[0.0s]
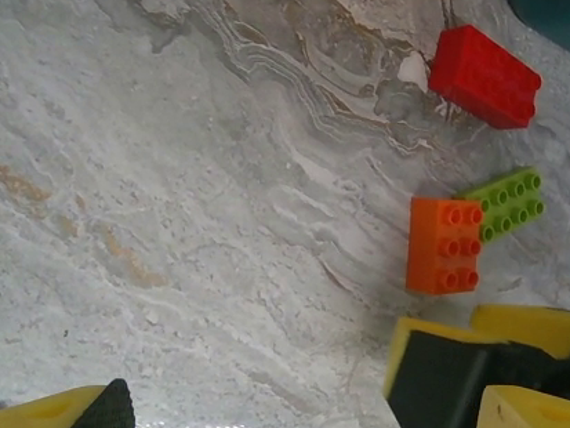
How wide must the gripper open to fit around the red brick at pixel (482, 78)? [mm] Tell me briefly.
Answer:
Something like 35 mm.
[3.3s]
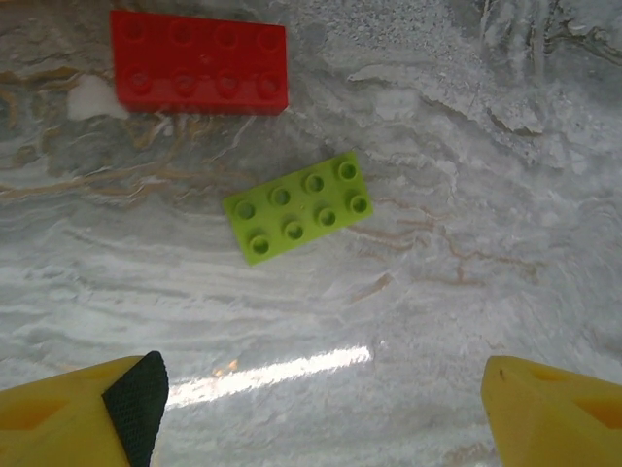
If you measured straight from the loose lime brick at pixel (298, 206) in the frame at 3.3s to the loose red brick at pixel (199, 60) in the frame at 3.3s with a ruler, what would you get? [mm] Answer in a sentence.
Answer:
I get 69 mm.
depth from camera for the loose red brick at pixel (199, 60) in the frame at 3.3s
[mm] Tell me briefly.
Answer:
Roughly 141 mm.
